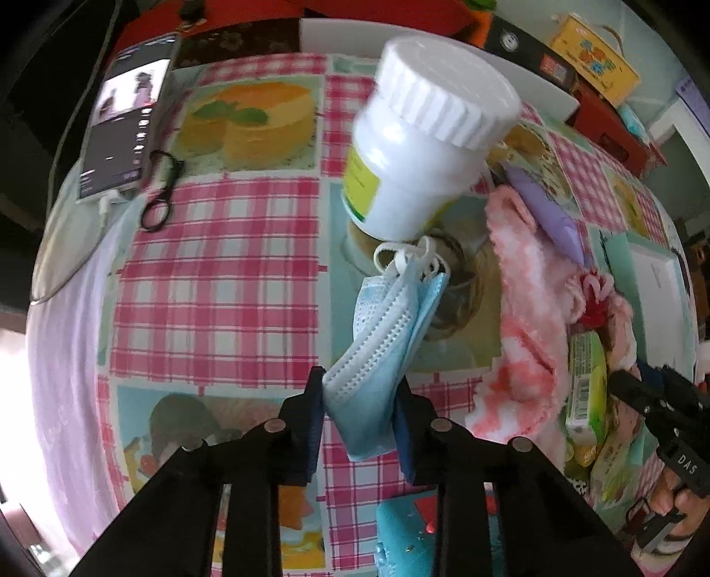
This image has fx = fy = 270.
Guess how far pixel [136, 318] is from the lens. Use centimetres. 11.6 cm
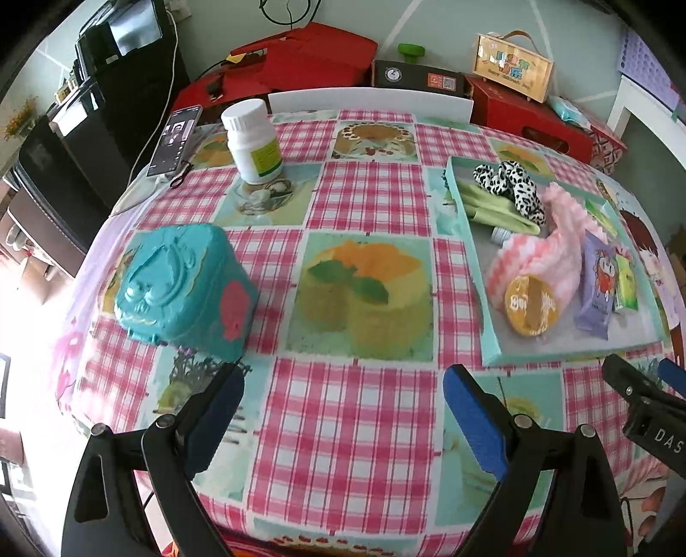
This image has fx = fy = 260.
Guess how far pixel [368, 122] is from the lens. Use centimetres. 34.9 cm
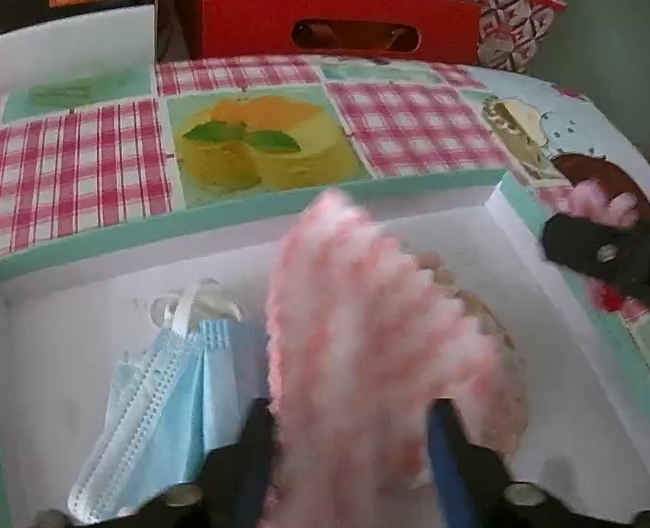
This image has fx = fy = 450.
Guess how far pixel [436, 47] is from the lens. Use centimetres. 47.2 cm
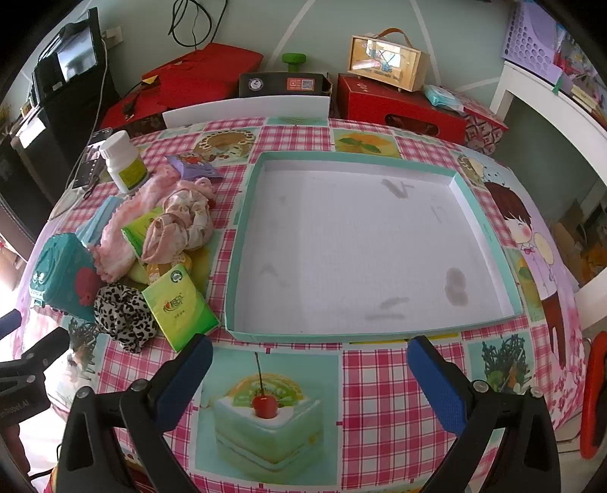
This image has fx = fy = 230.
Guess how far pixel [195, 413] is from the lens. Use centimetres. 14.9 cm
